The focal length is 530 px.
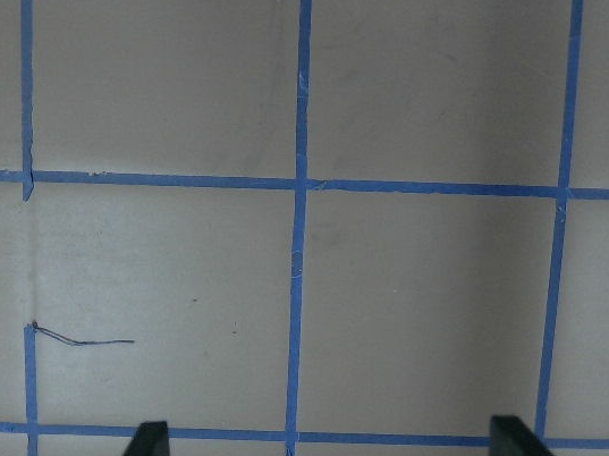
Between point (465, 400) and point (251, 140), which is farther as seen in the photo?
point (465, 400)

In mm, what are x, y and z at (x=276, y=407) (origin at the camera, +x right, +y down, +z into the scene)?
(-27, 171, 497)

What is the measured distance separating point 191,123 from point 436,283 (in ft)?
0.873

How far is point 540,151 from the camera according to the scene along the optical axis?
48.3 cm

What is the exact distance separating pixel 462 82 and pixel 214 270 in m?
0.278

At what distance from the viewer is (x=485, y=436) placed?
507 millimetres

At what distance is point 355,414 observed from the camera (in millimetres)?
500

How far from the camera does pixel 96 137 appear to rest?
0.467 m

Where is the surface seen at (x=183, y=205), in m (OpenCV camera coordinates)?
(-0.110, -0.020, 0.475)

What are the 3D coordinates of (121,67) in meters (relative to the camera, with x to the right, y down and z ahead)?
(-0.160, -0.141, 0.461)

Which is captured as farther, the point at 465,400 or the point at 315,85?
the point at 465,400

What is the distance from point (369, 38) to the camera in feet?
1.534

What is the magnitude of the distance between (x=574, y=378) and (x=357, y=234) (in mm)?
250

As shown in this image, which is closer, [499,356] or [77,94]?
[77,94]

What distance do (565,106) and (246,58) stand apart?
0.939 ft

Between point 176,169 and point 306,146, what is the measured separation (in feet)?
0.390

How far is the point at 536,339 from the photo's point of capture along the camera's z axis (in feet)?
1.641

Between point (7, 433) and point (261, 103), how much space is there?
0.394m

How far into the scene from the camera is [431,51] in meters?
0.471

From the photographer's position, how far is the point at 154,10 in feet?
1.503

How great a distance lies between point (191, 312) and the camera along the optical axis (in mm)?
485
